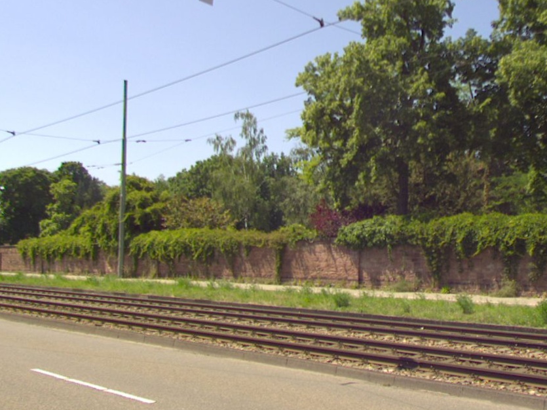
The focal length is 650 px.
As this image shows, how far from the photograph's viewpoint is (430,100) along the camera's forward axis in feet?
91.9

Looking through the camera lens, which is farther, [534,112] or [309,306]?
[534,112]

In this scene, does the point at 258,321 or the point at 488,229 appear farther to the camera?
the point at 488,229

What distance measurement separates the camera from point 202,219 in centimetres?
3909

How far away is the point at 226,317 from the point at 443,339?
6402 mm

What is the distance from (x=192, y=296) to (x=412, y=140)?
10.6 metres

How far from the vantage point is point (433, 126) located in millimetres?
26401

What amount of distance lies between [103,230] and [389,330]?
105 feet

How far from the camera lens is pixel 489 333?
37.8ft

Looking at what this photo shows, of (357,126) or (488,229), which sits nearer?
(488,229)

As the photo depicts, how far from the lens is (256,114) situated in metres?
57.1

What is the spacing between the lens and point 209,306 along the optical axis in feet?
59.5

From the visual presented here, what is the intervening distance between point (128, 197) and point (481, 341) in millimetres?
32307

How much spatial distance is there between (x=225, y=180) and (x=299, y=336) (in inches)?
1714

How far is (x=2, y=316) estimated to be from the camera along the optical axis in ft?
55.9

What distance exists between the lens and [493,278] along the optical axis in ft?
73.8

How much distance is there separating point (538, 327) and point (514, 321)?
3.68 feet

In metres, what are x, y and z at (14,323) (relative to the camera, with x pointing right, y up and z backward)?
(-5.77, -2.60, -15.17)

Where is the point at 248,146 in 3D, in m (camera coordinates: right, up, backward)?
(-2.01, 4.82, -56.41)

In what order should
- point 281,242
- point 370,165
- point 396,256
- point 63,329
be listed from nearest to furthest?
point 63,329 → point 396,256 → point 370,165 → point 281,242

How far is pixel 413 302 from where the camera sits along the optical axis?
661 inches

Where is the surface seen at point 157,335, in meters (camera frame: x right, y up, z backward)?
(-2.11, -2.34, -12.16)

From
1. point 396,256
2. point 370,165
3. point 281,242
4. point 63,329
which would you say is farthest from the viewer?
point 281,242
